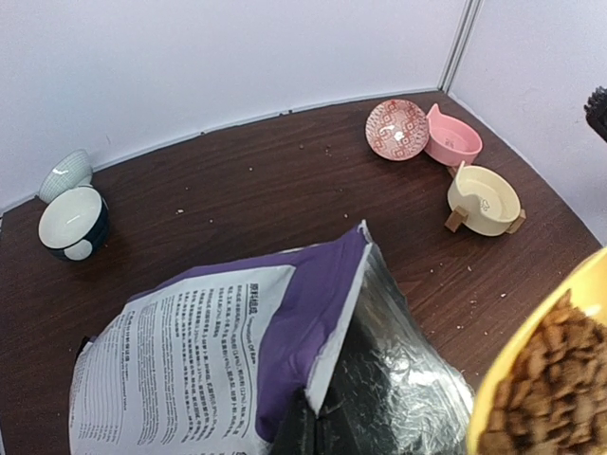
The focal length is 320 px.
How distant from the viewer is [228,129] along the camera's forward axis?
58.6cm

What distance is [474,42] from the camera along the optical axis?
680mm

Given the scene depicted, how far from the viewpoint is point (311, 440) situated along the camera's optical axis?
65mm

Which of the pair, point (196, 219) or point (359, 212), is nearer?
point (196, 219)

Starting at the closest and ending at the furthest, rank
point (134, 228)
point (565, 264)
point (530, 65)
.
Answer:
point (134, 228)
point (565, 264)
point (530, 65)

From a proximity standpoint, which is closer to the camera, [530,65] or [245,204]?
[245,204]

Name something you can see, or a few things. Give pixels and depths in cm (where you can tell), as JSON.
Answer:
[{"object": "bag", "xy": [190, 351], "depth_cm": 14.3}, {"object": "wooden stand", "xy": [456, 219], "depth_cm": 45.9}, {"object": "pale bowl", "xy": [64, 173], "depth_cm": 37.9}, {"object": "kibble", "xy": [550, 379]}, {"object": "red patterned bowl", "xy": [396, 128], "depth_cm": 58.2}, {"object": "dark bowl", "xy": [73, 223], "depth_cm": 37.4}]

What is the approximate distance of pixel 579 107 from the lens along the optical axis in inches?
19.96

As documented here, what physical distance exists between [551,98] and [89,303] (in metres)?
0.984

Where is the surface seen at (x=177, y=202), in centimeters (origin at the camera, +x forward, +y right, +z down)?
(46.7, -21.0, -5.4)

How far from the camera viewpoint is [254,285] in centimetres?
16.2

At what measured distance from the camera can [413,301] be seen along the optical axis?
40.2cm

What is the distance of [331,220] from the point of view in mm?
472

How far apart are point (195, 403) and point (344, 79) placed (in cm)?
71.0

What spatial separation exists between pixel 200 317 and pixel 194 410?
2.02 inches

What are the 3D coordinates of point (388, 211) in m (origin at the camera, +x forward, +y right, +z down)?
(0.492, 0.120, -0.039)

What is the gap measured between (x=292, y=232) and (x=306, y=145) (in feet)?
0.667

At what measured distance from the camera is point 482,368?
1.148 feet
